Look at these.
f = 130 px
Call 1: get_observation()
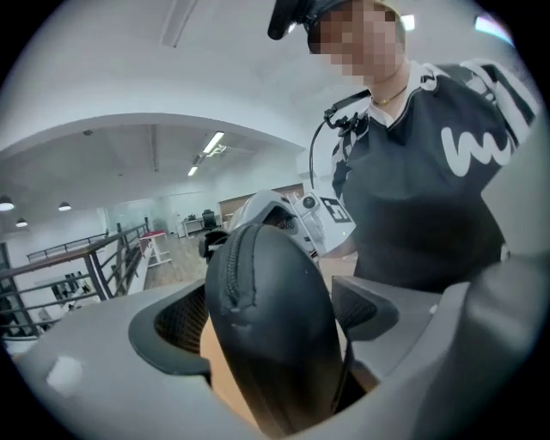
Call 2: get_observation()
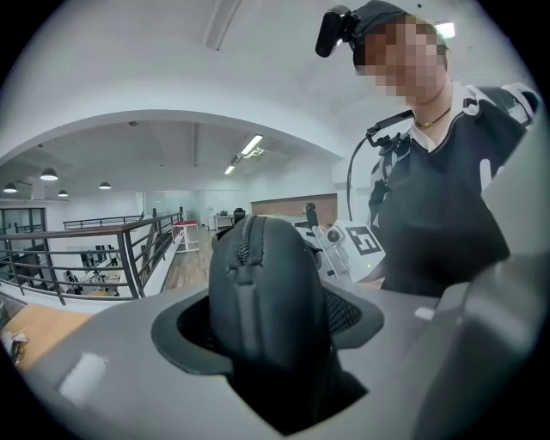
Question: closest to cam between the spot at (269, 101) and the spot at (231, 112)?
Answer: The spot at (231, 112)

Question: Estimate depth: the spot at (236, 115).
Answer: 125.5 cm

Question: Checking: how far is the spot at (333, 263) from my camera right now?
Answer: 16.1 cm

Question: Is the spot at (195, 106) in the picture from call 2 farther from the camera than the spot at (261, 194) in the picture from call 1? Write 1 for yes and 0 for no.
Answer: 1

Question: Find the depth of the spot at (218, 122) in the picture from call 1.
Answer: 130.9 cm

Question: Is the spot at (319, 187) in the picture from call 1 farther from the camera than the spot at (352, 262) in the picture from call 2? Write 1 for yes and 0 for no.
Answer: 1

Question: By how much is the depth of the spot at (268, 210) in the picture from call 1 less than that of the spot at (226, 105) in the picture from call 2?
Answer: 103.1 cm

